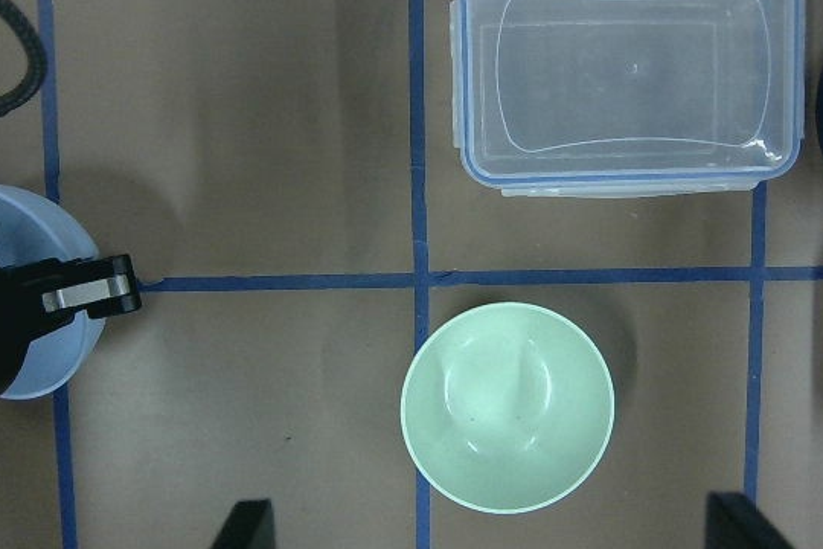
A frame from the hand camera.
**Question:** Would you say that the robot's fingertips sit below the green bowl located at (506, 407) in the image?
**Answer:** yes

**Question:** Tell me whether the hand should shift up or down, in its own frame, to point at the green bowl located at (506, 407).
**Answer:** down

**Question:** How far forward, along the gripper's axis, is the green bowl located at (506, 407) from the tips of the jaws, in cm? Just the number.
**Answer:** 32

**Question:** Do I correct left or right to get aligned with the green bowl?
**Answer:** right

